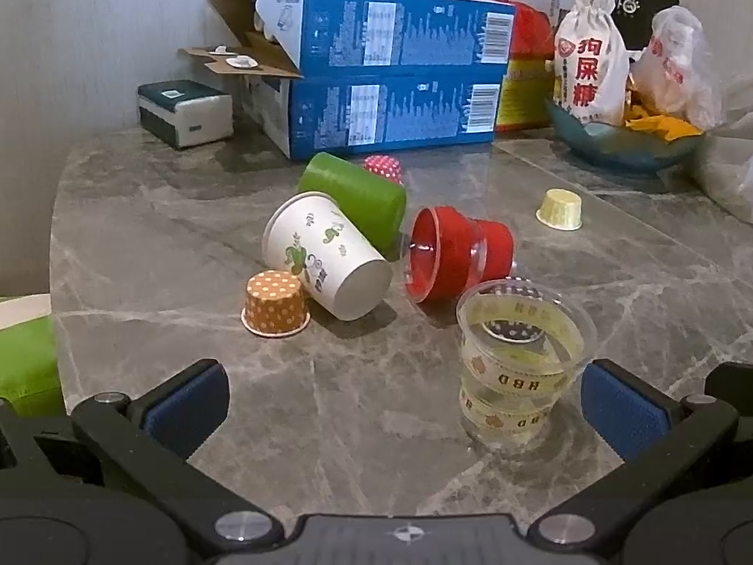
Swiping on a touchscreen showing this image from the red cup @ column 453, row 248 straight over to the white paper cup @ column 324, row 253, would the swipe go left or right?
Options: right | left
left
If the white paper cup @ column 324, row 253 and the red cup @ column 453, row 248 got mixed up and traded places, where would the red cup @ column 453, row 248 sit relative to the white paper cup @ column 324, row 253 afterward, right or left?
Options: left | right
left
